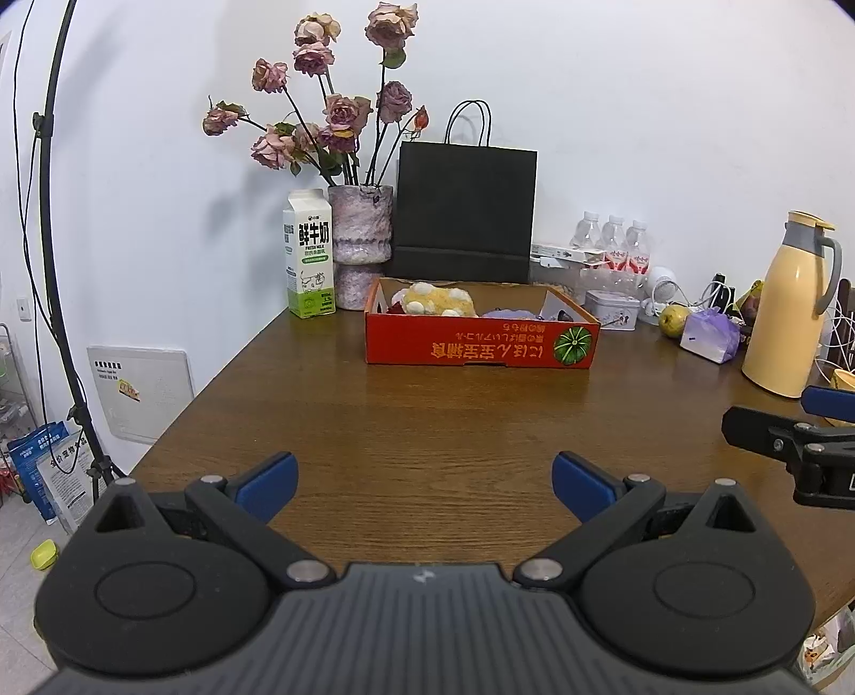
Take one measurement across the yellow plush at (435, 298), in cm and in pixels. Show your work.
Physical span ≈ 9.6 cm
Endpoints: (403, 297), (472, 301)
Span in pixels = sqrt((472 - 403)^2 + (301 - 297)^2) = 69 px
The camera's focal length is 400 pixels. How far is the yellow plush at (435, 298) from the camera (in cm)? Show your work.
Distance = focal length * physical span / span in pixels = 400 * 9.6 / 69 = 55.7 cm
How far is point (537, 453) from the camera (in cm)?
36.2
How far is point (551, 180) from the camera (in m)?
0.761
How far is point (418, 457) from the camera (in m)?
0.355
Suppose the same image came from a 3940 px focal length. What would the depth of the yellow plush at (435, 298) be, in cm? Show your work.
Distance = focal length * physical span / span in pixels = 3940 * 9.6 / 69 = 548.2 cm
